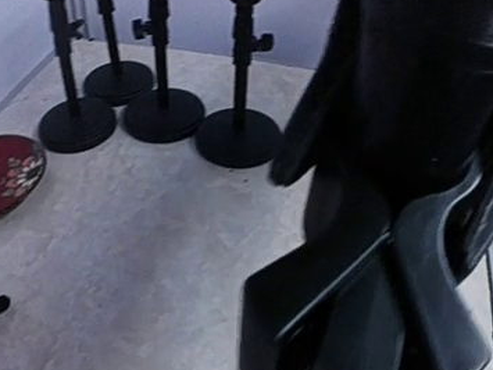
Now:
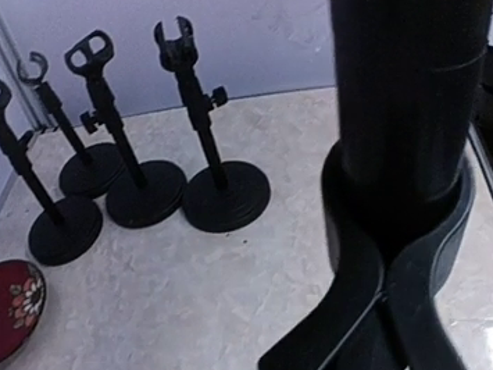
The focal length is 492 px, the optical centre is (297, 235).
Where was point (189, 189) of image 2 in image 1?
[206, 122]
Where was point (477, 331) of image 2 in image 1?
hidden
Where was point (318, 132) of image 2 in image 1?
hidden
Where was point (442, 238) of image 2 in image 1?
moved
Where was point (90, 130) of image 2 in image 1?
[138, 36]
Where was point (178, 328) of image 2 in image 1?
[162, 236]
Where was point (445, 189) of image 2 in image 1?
moved
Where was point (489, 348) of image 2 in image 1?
hidden
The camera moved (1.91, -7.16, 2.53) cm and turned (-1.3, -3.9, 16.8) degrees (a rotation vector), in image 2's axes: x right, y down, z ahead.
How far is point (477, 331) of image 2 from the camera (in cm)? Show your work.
In image 1: hidden, so can't triangulate
Estimated depth ≈ 45.2 cm
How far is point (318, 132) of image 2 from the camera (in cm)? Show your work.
In image 1: hidden, so can't triangulate
Estimated depth ≈ 67.5 cm
